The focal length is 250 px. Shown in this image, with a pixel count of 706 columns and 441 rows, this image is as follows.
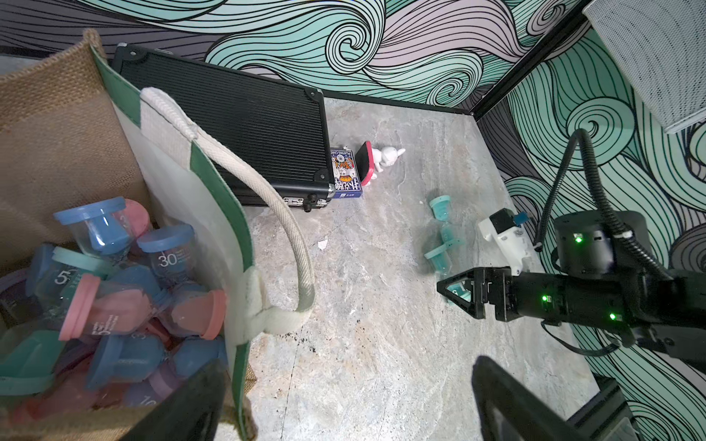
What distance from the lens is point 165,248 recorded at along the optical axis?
0.726 feet

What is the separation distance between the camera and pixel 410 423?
370 millimetres

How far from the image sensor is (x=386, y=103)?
635 mm

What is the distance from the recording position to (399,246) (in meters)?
0.476

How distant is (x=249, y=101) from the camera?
38.6 centimetres

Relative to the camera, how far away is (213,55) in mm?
444

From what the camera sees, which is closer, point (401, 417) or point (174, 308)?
point (174, 308)

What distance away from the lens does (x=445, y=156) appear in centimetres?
62.5

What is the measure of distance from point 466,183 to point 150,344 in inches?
25.44

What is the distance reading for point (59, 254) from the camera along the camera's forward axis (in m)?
0.202

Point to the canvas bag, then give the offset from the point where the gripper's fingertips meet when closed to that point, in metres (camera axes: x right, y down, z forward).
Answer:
(57, 133), offset (-0.191, -0.107, 0.067)

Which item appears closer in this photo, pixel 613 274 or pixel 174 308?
pixel 174 308

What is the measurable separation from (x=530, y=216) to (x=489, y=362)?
765 mm

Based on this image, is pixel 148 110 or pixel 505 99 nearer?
pixel 148 110

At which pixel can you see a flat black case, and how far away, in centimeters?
(248, 126), 37.0 centimeters

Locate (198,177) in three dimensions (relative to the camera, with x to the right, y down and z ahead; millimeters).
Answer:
(-104, -31, 172)

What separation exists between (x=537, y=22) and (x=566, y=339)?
68.3 centimetres

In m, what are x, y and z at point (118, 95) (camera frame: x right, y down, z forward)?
(-0.147, -0.078, 0.159)

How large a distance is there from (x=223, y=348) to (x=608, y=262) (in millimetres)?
399
